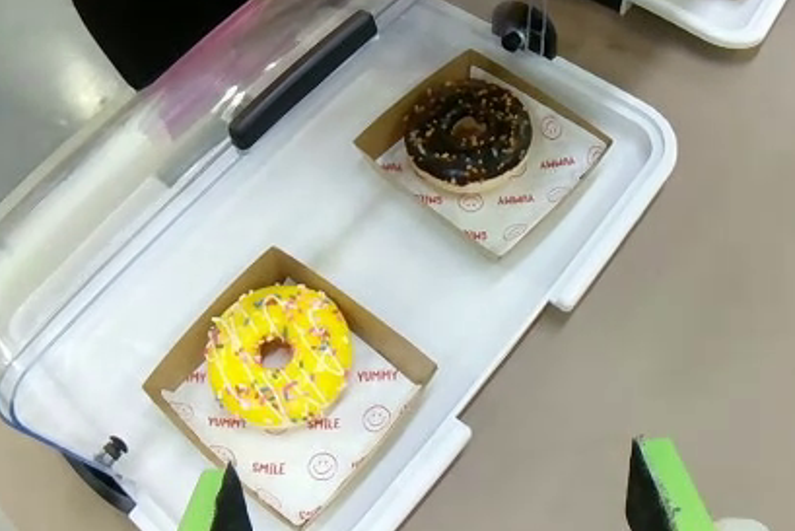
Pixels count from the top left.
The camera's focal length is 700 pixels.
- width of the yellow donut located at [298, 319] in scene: 9.0 cm
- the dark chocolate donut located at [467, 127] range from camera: 50.6 cm
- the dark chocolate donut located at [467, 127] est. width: 9.3 cm
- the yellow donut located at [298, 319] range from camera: 43.3 cm
